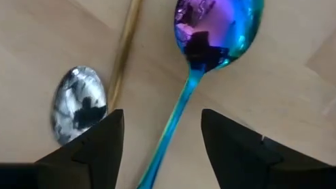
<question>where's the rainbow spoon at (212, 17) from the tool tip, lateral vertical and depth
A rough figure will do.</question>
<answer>Right 2 cm; up 5 cm; forward 2 cm.</answer>
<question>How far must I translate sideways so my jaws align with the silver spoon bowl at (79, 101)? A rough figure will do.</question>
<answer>Left 5 cm.</answer>
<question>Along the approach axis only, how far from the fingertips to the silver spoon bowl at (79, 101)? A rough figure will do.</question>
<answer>About 3 cm.</answer>
